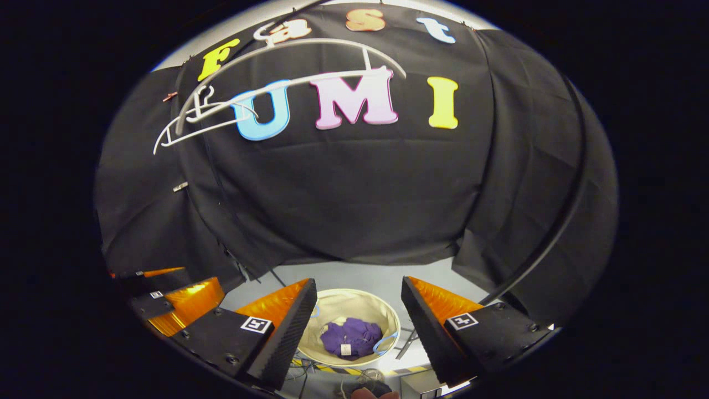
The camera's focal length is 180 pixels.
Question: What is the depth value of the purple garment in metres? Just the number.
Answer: 0.499

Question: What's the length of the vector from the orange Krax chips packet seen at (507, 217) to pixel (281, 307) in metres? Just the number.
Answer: not in the image

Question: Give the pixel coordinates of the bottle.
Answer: not found

